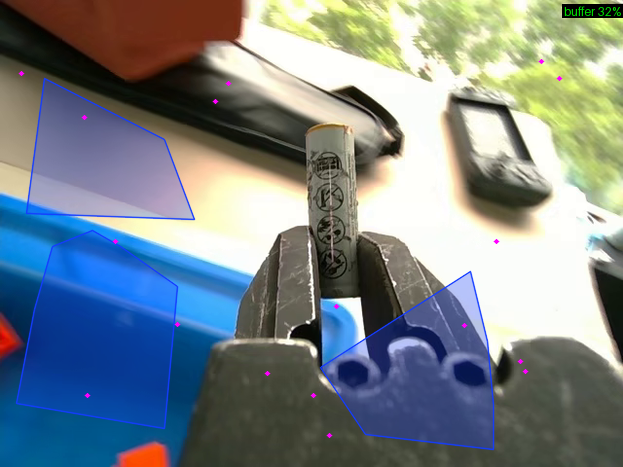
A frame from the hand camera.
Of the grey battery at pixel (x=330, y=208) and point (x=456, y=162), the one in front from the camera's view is the grey battery at pixel (x=330, y=208).
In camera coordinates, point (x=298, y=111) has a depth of thirty-six centimetres.
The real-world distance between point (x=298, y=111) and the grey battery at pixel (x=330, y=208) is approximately twenty-nine centimetres.
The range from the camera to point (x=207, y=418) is four centimetres.
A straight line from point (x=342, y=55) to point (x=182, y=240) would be thirty-six centimetres long.
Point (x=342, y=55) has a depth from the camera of fifty-one centimetres.
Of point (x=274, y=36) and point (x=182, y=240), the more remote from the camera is point (x=274, y=36).
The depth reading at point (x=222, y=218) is twenty-nine centimetres.
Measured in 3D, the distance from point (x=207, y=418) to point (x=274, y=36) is fifty-four centimetres.
